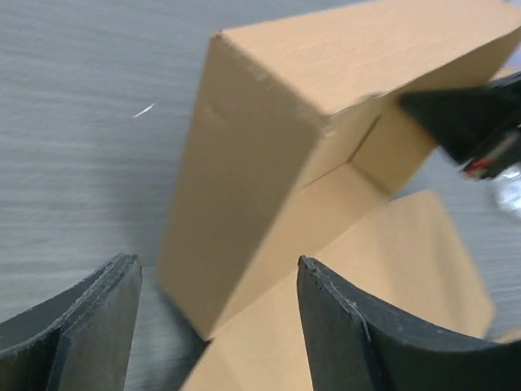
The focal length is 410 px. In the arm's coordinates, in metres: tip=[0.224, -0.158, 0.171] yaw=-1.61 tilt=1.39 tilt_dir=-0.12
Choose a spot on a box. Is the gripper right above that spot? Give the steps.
Box: at (301, 148)
Spot straight below the gripper: (125, 345)
Error right in the picture ≈ 0.019 m
Error up in the picture ≈ 0.038 m
Picture right, in the arm's axes = (cos(yaw), sin(yaw)) = (cos(-1.61), sin(-1.61)) = (-0.039, -0.999)
Picture up, in the arm's axes = (-sin(yaw), cos(yaw)) = (0.999, -0.039)
Move = error right * picture right + error up * picture up = 0.019 * (-0.039, -0.999) + 0.038 * (0.999, -0.039) = (0.037, -0.020) m
Target = tip + move = (0.224, -0.158) + (0.037, -0.020) = (0.261, -0.178) m
Length of the move = sqrt(0.037^2 + (-0.020)^2) = 0.042 m
Lined up (within 0.02 m)? 0.042 >= 0.02, so no
